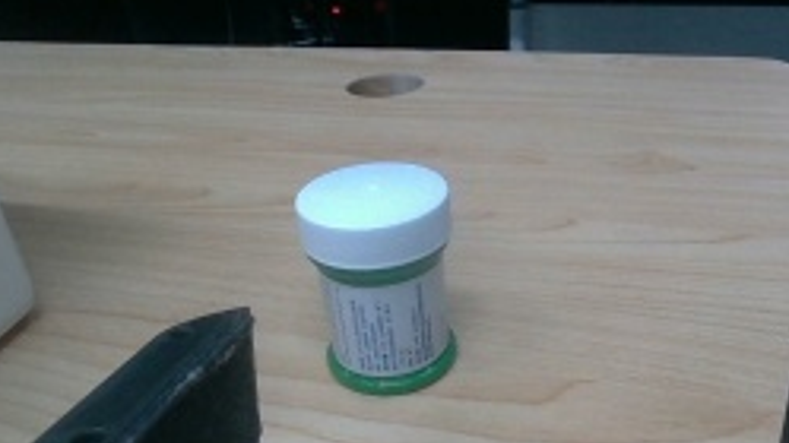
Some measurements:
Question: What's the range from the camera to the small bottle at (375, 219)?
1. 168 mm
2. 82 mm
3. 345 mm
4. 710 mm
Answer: 1

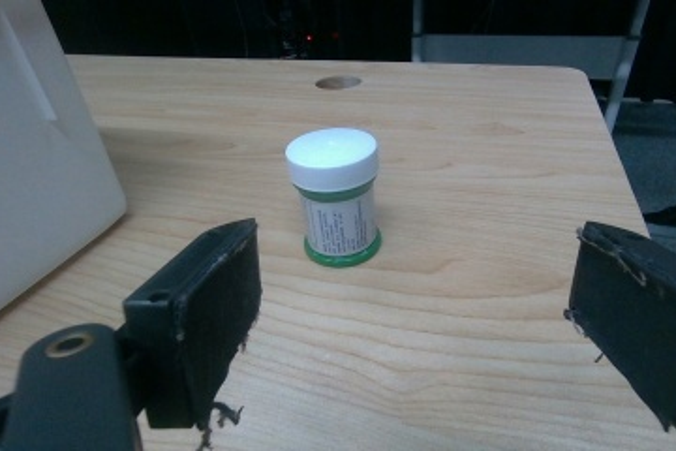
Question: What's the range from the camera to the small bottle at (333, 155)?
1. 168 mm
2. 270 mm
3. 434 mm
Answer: 1

